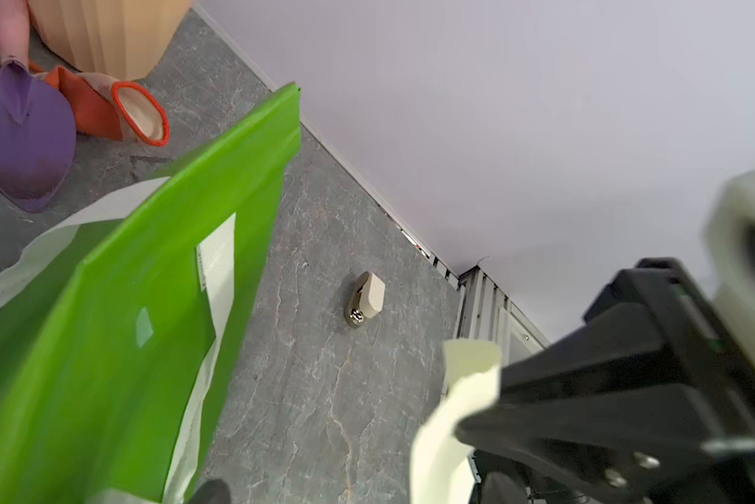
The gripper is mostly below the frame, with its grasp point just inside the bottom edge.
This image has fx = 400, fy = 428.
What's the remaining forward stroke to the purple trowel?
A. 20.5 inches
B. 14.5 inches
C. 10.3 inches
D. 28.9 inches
C

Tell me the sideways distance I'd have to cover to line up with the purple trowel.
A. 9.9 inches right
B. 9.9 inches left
B

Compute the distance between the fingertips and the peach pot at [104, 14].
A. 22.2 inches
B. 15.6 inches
B

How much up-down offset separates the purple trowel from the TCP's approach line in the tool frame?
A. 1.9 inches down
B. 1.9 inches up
B

